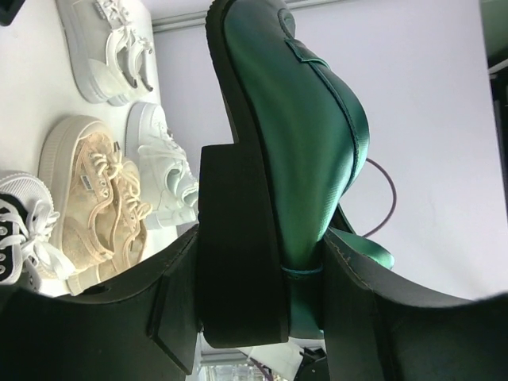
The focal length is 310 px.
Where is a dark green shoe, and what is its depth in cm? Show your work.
Position in the image: (272, 186)
Edges: (200, 171), (356, 177)
Span in pixels = sqrt((356 - 200)^2 + (177 - 171)^2) = 156 px
True span: about 6.8 cm
Distance from the camera = focal length * true span / span in pixels = 310 * 6.8 / 156 = 13.5 cm
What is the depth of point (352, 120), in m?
0.13
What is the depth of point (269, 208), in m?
0.13
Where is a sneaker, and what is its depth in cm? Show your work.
Position in the image: (170, 186)
Edges: (143, 103), (177, 224)
Span in pixels = sqrt((177 - 143)^2 + (224 - 103)^2) = 126 px
True span: about 28.7 cm
Distance from the camera = focal length * true span / span in pixels = 310 * 28.7 / 126 = 70.6 cm
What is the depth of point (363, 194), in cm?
89.0
